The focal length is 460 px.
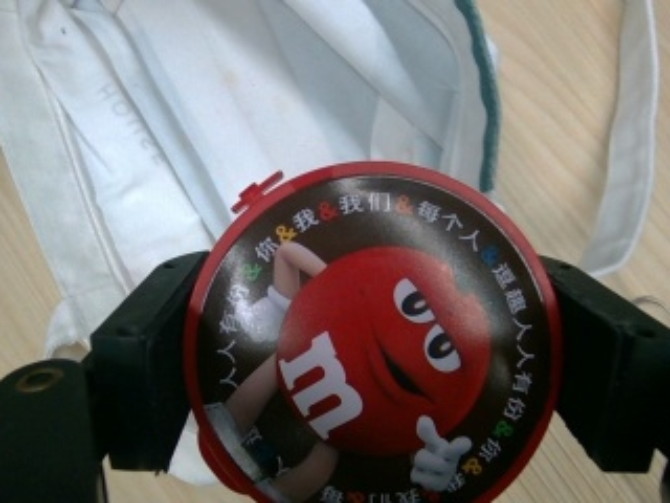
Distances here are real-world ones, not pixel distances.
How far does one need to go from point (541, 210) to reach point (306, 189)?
0.23 meters

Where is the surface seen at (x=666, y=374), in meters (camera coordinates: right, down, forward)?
(0.048, 0.018, 0.067)

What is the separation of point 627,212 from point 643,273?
0.06 meters

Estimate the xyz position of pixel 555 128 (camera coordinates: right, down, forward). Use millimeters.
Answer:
(131, -73, 273)

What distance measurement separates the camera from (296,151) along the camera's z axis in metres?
0.26

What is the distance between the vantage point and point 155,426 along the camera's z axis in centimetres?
6.7

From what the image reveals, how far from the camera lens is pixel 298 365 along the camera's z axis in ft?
0.24

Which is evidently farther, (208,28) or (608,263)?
(208,28)

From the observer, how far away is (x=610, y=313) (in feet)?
0.24

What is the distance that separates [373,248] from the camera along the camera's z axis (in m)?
0.07

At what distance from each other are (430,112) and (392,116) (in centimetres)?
3.0

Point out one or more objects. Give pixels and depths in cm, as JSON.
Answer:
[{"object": "round red candy tin", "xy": [371, 338], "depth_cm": 7.4}]

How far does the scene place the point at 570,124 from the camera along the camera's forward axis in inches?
10.77

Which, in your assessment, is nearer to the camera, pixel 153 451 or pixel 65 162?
pixel 153 451

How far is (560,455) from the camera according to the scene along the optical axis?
26.3 centimetres

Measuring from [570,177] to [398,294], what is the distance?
0.791 ft

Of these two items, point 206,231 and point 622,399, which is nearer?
point 622,399

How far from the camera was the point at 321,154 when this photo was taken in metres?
0.26
